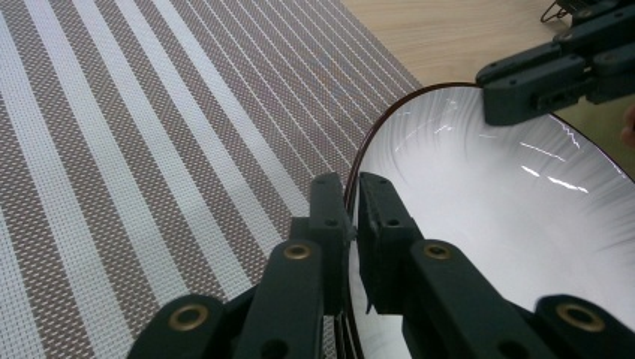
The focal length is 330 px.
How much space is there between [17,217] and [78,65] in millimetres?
91

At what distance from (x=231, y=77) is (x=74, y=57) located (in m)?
0.083

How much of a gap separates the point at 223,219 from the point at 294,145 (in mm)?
61

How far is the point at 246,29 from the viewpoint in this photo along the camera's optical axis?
0.773ft

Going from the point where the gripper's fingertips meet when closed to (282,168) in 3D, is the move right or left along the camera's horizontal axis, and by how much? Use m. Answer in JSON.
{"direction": "left", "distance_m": 0.029}

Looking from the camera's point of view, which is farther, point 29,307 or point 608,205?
point 608,205

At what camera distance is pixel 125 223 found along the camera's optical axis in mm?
136

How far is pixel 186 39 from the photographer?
21.0 cm

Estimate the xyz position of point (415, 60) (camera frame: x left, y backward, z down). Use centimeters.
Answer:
(-8.6, -28.5, -10.5)

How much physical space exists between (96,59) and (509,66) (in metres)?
0.220

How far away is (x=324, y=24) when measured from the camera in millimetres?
272

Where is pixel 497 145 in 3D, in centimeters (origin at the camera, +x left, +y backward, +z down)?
(-9.8, -17.7, -1.8)

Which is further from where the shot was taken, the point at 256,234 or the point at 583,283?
the point at 583,283

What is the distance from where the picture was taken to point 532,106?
15.2 centimetres

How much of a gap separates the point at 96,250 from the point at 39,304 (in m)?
0.023

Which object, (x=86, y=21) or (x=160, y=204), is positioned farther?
(x=86, y=21)

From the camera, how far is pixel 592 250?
173 mm

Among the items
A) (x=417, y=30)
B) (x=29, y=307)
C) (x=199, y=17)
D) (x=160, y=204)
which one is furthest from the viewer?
(x=417, y=30)

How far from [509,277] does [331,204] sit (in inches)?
5.43

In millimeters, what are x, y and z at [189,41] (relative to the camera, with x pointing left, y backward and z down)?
(84, -211, -90)

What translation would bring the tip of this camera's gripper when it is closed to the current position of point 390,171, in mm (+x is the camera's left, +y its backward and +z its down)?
(-26, -49, -12)

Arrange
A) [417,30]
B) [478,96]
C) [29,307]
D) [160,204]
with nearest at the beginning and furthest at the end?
[29,307] < [160,204] < [478,96] < [417,30]

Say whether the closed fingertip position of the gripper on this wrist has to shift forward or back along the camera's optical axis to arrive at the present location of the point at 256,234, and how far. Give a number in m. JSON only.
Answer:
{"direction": "forward", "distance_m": 0.038}

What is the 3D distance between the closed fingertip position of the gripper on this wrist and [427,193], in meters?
0.077

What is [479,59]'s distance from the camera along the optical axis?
0.328 metres

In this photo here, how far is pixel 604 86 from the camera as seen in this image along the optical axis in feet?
0.470

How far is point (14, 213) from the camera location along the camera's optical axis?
0.413 ft
